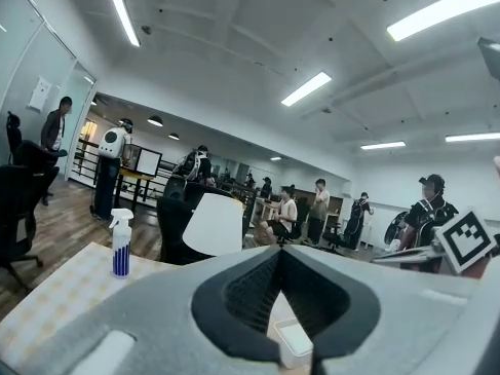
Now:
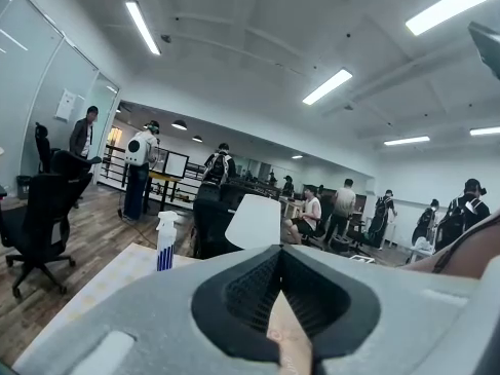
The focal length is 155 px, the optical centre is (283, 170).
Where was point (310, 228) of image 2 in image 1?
[286, 230]
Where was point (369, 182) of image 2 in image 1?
[345, 185]
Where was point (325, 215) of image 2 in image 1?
[301, 217]
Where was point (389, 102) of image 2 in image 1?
[367, 107]
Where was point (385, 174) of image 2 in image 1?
[361, 177]
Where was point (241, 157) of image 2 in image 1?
[219, 157]
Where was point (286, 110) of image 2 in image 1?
[265, 110]
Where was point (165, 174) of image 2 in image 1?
[137, 171]
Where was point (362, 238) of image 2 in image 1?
[338, 240]
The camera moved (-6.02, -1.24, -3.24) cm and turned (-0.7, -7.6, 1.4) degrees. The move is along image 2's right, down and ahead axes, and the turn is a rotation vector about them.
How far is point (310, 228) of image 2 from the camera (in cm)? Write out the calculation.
Match in image 1: (286, 230)
Lens distortion: small
Corrected for the turn = (286, 230) rotated by (0.7, 7.6, -1.4) degrees = (308, 228)
Shift in x = 308 - 310 = -2 px, too small to triangulate
Depth ≈ 272.2 cm
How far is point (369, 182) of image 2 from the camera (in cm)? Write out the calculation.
Match in image 1: (345, 185)
Lens distortion: too large to triangulate
Depth ≈ 486.5 cm
